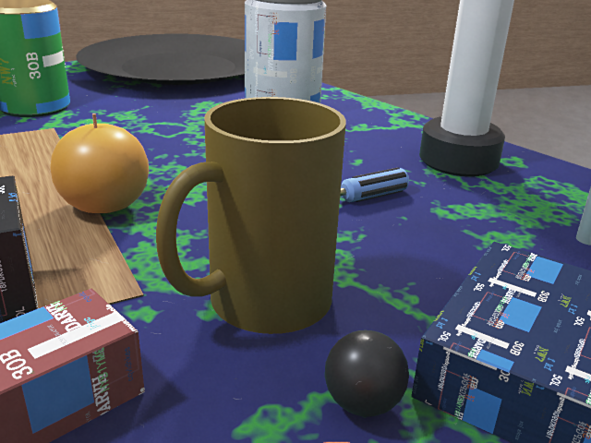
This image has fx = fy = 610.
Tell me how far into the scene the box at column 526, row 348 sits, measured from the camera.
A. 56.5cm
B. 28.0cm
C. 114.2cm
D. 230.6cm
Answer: B.
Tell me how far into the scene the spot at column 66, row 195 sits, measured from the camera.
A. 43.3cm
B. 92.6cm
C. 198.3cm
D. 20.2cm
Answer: A.
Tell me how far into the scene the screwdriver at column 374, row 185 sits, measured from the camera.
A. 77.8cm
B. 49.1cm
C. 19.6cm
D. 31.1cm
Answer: B.
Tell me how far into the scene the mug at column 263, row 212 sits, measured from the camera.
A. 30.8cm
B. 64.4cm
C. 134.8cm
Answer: A.
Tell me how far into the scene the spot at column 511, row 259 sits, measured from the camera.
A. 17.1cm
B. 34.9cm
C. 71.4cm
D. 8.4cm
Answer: B.
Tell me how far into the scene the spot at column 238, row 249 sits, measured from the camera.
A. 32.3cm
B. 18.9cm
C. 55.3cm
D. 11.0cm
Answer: A.
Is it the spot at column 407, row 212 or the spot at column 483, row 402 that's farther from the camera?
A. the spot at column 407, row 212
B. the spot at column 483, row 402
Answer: A.
